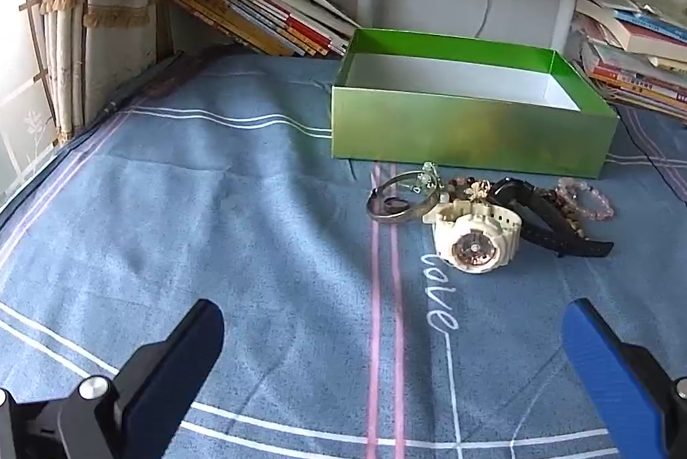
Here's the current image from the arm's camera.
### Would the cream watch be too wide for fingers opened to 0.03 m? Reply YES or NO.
YES.

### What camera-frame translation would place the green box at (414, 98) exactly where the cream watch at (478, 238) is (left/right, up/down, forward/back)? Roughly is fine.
Right: 0.04 m, then down: 0.11 m, then back: 0.08 m.

